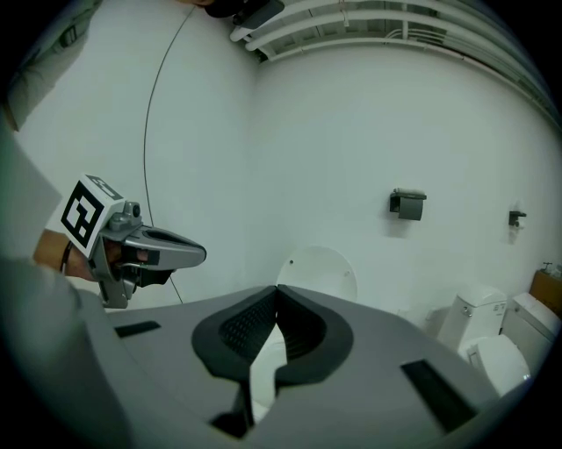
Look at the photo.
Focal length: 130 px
By what amount is the surface at [299, 184] deeper than the surface at [199, 201]? Answer in a sentence.
=> The additional distance from the camera to the surface at [299, 184], beyond the surface at [199, 201], is 138 millimetres.
By what amount is the surface at [267, 237] deeper than the surface at [372, 167]? Answer in a sentence.
=> The additional distance from the camera to the surface at [267, 237], beyond the surface at [372, 167], is 356 millimetres.
By what amount is the surface at [271, 283] deeper than the surface at [302, 227]? Answer in a sentence.
=> The additional distance from the camera to the surface at [271, 283], beyond the surface at [302, 227], is 132 millimetres.
Between the surface at [199, 201] and the surface at [267, 237], what's the distance? Answer in a sentence.
=> A straight line from the surface at [199, 201] to the surface at [267, 237] would be 537 millimetres long.
How far away does the surface at [288, 177] sit from the point where this was shot? Answer in a sentence.
=> The camera is separated from the surface at [288, 177] by 902 millimetres.
What is the Euclidean distance between the surface at [299, 184] and the surface at [302, 227]? Answer in a sentence.
=> The distance from the surface at [299, 184] to the surface at [302, 227] is 290 millimetres.
